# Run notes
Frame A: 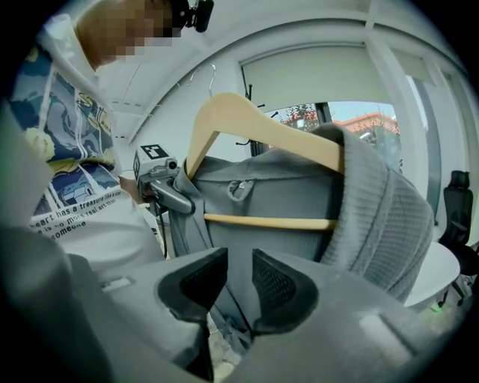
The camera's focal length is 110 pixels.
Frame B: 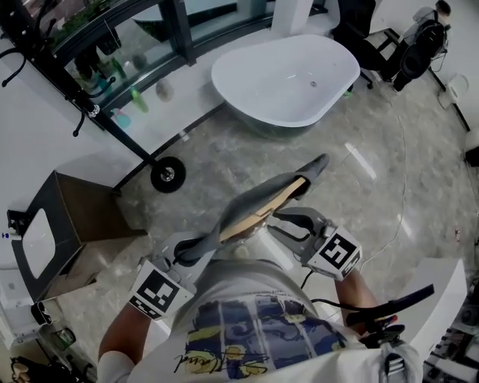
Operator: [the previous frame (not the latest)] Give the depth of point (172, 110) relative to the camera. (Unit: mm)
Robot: 1395
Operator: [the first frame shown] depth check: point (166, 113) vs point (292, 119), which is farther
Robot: point (166, 113)
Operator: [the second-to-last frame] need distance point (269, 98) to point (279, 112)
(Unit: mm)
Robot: 172
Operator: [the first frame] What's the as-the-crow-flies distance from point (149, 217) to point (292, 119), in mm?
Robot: 2686
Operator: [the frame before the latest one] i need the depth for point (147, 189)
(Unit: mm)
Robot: 191
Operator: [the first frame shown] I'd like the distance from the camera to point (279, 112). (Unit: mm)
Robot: 1022
